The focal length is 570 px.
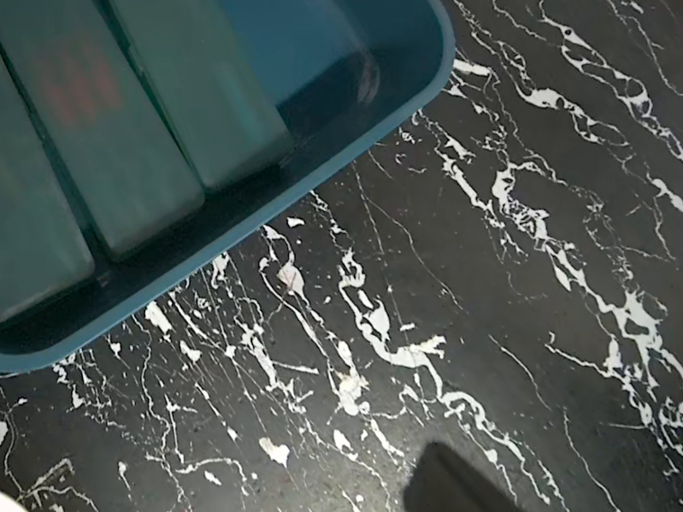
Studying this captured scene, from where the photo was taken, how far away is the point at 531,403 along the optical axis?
17.70 inches

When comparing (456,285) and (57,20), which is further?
(456,285)

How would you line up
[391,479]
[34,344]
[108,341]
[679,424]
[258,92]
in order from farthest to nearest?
[679,424]
[391,479]
[258,92]
[108,341]
[34,344]

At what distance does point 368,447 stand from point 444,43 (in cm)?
23.7

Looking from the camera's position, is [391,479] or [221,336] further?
[391,479]

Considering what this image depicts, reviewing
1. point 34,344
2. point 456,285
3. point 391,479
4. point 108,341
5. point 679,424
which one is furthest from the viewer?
point 679,424

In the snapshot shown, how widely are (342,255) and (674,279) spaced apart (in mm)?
240

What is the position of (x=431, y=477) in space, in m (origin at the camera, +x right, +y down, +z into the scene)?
(0.012, 0.034, 0.114)

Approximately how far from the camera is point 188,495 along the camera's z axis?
34.9cm

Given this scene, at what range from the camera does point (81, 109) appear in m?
0.318

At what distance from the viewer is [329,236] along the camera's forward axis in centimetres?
41.3

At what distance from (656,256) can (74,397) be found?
0.416 m

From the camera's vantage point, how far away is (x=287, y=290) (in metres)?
0.394

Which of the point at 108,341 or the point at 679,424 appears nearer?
the point at 108,341

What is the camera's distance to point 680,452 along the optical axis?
48.6 cm

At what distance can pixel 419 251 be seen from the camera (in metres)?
0.438

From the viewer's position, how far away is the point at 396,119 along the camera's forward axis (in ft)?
1.188

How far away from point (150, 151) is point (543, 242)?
0.286 meters

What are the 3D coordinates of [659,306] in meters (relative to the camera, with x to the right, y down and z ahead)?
(0.202, 0.025, 0.503)

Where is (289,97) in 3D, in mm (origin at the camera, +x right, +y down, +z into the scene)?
(-35, -104, 408)

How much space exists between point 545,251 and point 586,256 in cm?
3.0

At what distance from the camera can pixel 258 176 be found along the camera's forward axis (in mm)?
371

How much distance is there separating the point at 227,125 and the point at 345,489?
0.708ft
